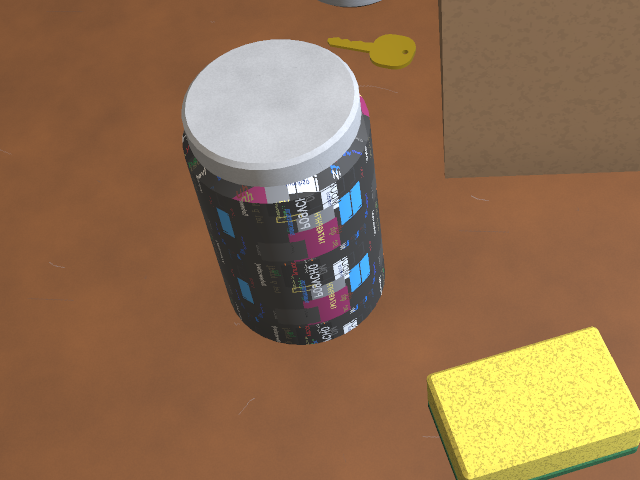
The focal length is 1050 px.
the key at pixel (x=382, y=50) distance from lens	67 cm
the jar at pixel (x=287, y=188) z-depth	45 cm
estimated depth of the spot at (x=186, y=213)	61 cm
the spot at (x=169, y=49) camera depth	70 cm
